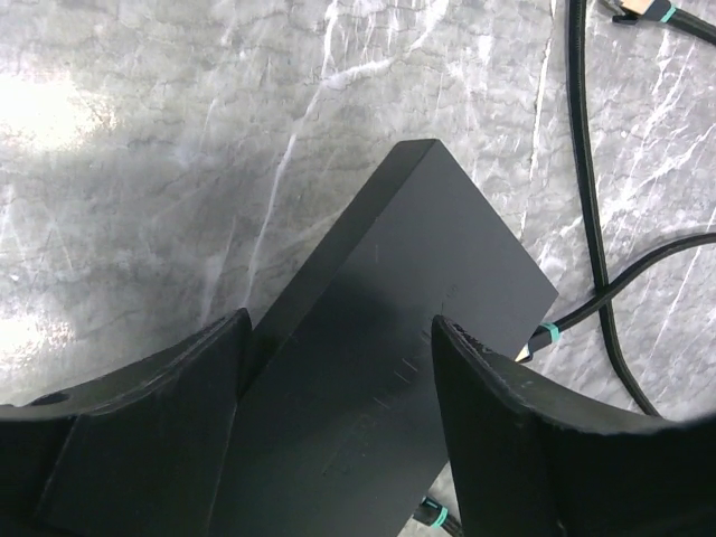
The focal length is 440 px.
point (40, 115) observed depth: 11.8 centimeters
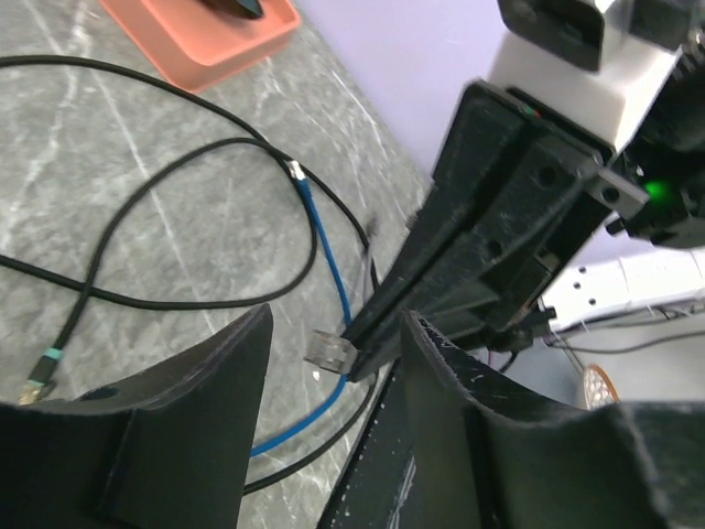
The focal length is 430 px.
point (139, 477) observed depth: 6.0 centimeters
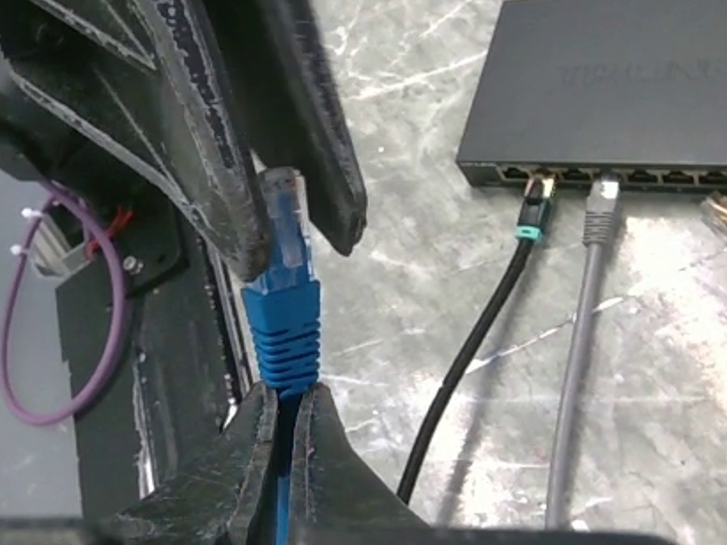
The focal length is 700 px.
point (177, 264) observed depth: 44.0 centimeters
